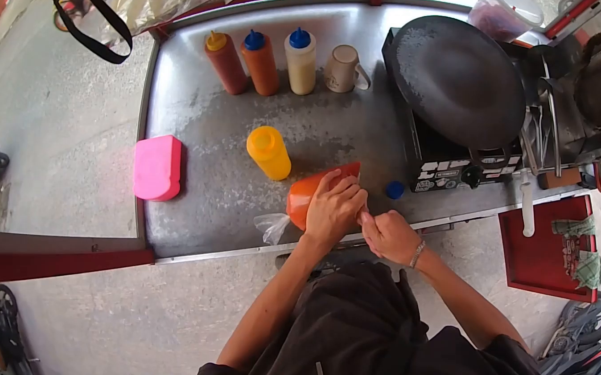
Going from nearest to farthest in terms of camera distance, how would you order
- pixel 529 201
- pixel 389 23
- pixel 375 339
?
pixel 375 339 → pixel 529 201 → pixel 389 23

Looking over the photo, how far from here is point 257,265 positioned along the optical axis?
156.3 cm

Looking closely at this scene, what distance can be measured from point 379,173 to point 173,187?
1.547ft

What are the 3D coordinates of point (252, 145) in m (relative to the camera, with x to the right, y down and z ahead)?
(-0.077, -0.067, 0.432)

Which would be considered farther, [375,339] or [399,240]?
[399,240]

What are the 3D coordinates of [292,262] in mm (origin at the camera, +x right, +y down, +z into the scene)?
(-15, 123, 444)

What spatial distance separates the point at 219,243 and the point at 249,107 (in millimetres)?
319

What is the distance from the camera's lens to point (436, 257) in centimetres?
37.7

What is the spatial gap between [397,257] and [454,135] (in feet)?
0.834

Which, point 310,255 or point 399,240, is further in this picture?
point 310,255

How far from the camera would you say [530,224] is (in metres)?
0.509

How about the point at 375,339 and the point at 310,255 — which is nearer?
the point at 375,339

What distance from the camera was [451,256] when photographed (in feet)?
4.648

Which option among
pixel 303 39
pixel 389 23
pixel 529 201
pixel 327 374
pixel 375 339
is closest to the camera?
pixel 327 374

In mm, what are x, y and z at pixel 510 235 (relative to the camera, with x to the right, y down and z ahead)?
(1046, 238, 1069)

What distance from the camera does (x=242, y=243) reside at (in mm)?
577

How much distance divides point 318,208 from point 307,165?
0.533 feet

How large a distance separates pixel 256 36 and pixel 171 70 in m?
0.364

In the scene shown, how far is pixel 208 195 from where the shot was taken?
60.8 centimetres

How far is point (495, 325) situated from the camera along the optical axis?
0.309m

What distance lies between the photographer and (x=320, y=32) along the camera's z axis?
2.231 ft

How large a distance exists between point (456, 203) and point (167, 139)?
693mm

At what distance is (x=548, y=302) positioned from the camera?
1190mm
